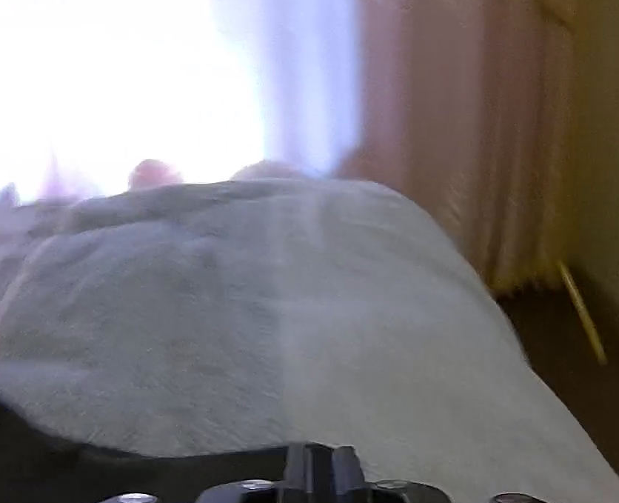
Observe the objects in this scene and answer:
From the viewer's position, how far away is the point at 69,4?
3.933 ft

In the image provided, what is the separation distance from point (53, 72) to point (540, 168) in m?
1.434

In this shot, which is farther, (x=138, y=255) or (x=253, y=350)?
(x=138, y=255)

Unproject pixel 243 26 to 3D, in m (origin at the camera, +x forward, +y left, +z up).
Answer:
(1.343, 0.167, 0.580)

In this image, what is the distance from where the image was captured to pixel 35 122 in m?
1.303

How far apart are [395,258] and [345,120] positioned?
3.418ft

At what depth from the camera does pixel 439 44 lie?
4.768ft

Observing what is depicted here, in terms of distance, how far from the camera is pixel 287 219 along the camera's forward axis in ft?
2.044

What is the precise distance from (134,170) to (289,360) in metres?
1.167

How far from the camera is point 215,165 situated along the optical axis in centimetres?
146.2

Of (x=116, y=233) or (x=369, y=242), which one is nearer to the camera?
(x=369, y=242)

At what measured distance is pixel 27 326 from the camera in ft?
1.598

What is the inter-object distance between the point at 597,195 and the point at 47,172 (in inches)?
64.31

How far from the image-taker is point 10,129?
1.297m

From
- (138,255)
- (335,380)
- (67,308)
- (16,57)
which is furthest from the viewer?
(16,57)

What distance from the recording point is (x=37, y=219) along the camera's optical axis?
73.8cm

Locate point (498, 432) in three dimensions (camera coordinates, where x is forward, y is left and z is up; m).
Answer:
(0.302, -0.112, -0.104)

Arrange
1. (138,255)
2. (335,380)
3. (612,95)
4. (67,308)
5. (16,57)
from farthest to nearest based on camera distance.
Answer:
(612,95), (16,57), (138,255), (67,308), (335,380)

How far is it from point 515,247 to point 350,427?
5.105 ft

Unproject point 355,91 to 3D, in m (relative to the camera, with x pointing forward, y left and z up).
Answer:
(1.464, -0.120, 0.434)

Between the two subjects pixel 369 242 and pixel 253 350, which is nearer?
pixel 253 350

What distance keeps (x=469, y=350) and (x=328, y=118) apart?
118.4 centimetres

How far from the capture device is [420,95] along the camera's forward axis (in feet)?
4.921
